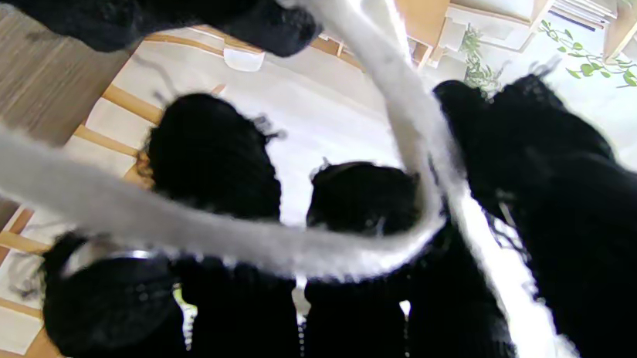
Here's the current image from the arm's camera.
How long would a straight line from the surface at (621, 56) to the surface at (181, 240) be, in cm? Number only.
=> 81.0
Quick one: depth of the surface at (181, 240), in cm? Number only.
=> 7.7
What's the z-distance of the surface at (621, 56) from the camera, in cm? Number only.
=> 67.5
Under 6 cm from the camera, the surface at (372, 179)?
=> No.
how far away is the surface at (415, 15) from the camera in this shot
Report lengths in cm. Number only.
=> 61.6
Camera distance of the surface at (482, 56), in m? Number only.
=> 0.628
